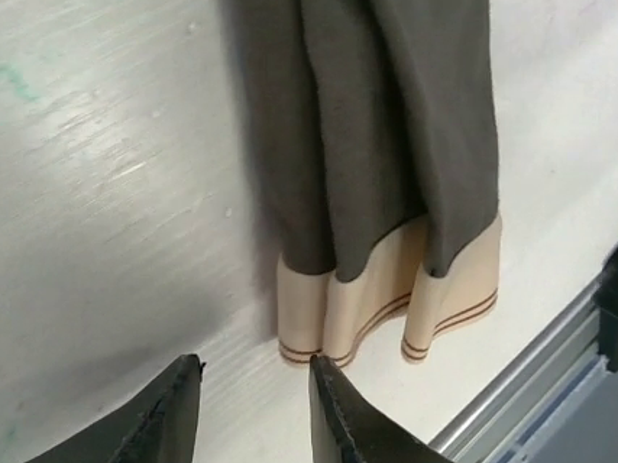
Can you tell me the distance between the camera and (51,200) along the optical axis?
12.3 cm

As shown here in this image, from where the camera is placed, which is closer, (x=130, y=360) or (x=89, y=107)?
(x=89, y=107)

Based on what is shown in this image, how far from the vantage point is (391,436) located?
9.1cm

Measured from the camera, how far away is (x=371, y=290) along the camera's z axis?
0.167 m

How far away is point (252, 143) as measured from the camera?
152mm

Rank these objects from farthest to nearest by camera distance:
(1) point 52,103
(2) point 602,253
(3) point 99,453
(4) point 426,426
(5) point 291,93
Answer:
(2) point 602,253
(4) point 426,426
(5) point 291,93
(1) point 52,103
(3) point 99,453

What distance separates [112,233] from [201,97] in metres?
0.040

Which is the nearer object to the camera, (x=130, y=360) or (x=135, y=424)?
(x=135, y=424)

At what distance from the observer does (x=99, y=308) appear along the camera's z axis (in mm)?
139

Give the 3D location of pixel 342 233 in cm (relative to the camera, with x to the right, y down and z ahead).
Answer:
(0.9, 0.1, 15.0)

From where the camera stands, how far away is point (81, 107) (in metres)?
0.122

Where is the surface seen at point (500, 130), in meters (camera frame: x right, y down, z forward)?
(0.073, -0.038, 0.221)

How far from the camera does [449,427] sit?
0.277m

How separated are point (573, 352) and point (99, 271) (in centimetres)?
29.9

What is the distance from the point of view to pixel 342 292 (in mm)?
157

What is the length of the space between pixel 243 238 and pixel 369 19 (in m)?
0.066

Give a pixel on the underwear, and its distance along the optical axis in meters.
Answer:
[382, 91], 0.144 meters
